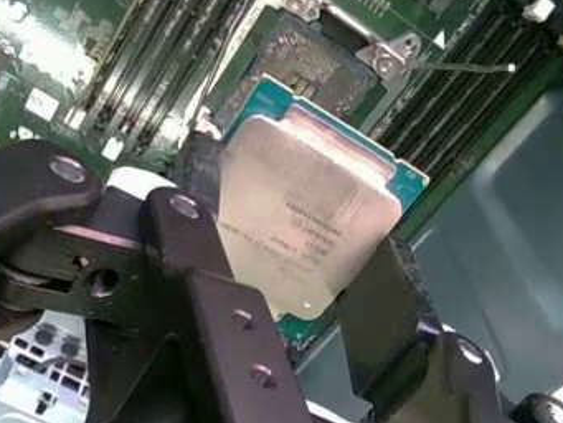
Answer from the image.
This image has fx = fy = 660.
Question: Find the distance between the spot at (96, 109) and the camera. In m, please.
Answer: Approx. 0.295 meters.

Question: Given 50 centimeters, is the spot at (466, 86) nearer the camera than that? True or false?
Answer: True.

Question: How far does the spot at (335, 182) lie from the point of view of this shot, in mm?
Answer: Approx. 144 millimeters.

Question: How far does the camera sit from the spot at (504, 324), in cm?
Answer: Approx. 24.3 centimeters.

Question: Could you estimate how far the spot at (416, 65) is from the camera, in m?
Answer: Approx. 0.296 meters.

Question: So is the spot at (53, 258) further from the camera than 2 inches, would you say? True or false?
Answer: True.

